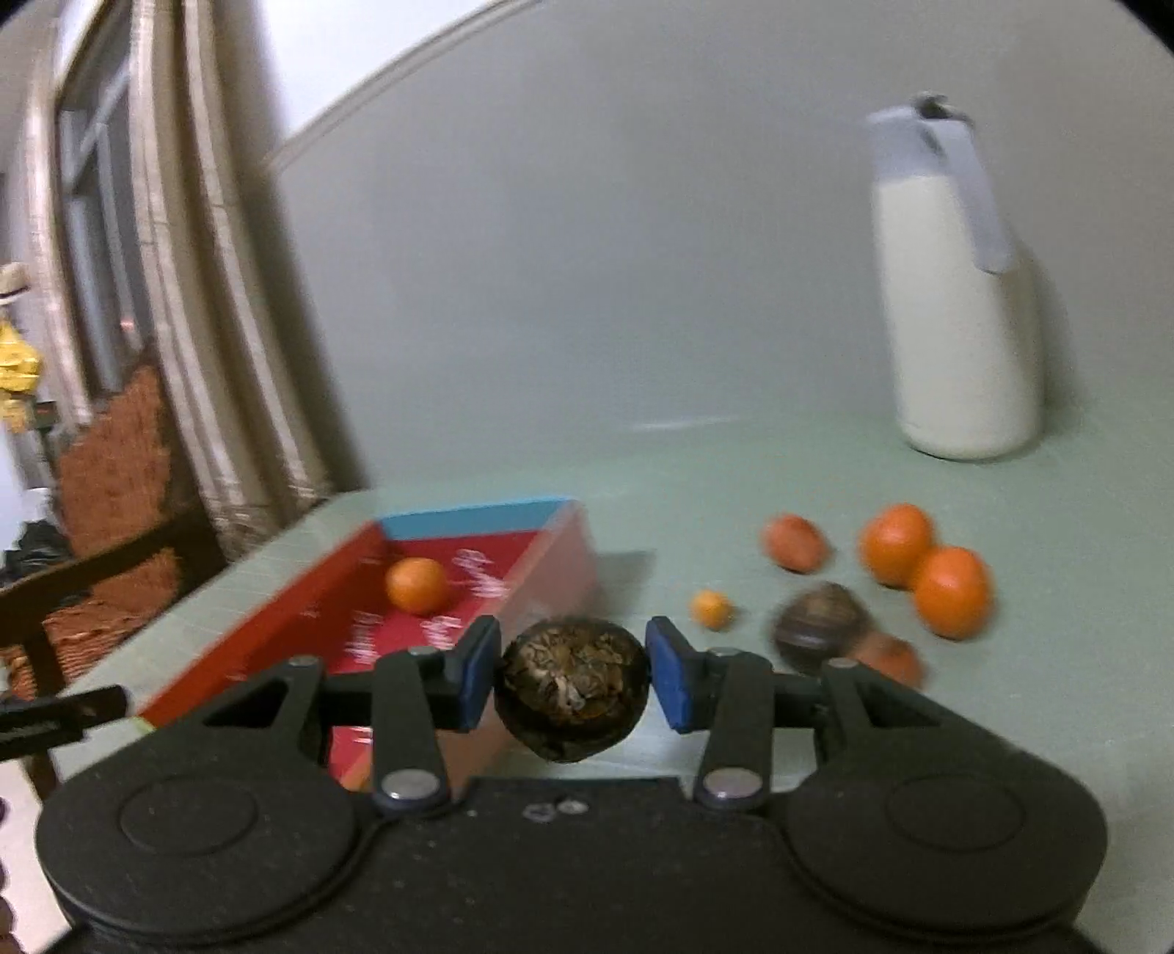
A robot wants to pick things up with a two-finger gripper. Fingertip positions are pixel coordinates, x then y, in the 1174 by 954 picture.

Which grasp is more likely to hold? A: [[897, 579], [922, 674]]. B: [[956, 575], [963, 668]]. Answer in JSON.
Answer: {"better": "B", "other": "slips"}

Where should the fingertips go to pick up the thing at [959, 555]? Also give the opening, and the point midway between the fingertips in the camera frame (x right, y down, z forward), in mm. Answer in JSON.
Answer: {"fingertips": [[902, 596], [1001, 634]], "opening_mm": 56, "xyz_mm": [167, 51, 196]}

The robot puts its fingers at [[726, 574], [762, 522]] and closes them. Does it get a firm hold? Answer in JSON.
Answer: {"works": false, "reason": "misses"}

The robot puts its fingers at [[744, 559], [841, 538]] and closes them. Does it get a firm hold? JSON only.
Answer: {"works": true}

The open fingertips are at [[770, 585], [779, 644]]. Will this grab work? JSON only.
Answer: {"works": false, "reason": "misses"}

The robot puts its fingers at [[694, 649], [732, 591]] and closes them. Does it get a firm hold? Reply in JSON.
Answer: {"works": true}

